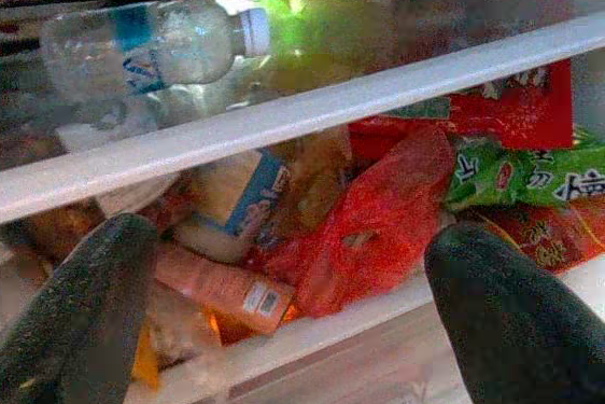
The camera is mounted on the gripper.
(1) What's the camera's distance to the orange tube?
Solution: About 36.3 cm
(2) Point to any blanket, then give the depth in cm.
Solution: Blanket not found
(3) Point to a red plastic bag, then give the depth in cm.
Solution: (368,226), 36.0 cm
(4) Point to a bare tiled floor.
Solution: Not in frame
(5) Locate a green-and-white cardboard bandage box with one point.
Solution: Not in this picture
